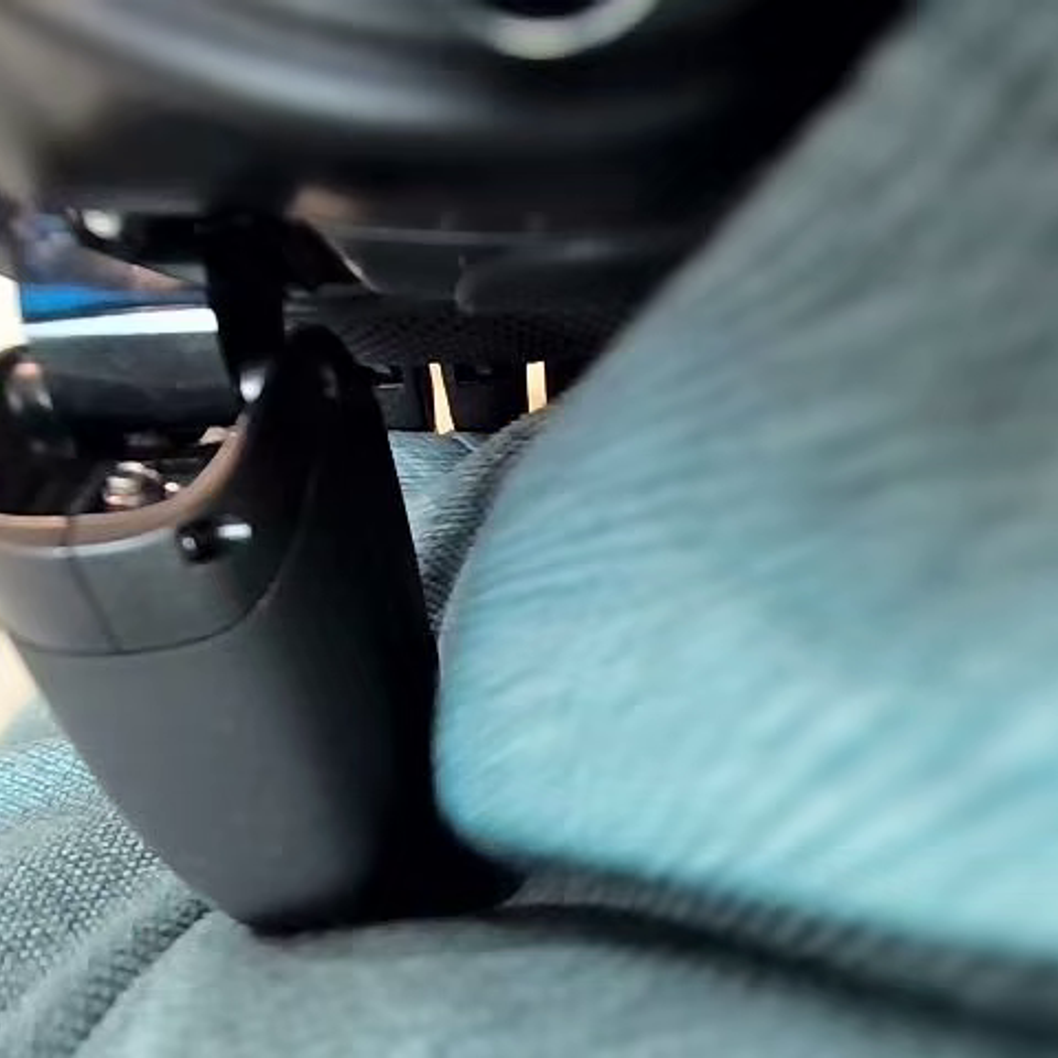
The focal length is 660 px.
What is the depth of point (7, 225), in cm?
5.6
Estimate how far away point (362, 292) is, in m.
0.07
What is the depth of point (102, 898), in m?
0.08
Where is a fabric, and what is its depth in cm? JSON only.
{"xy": [825, 627], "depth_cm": 5.1}
